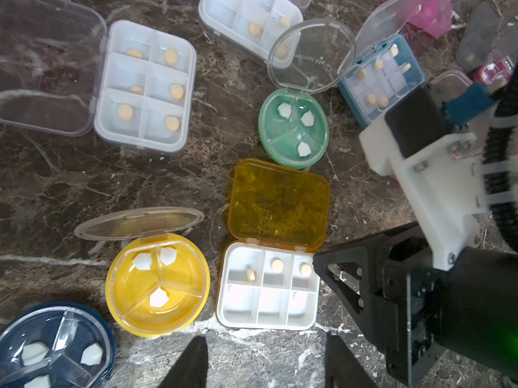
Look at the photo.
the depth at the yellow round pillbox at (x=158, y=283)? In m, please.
0.20 metres

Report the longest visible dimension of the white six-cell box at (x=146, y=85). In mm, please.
95 millimetres

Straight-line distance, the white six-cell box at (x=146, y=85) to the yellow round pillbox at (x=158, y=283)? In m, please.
0.15 metres

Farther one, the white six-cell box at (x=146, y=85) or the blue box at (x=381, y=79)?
the blue box

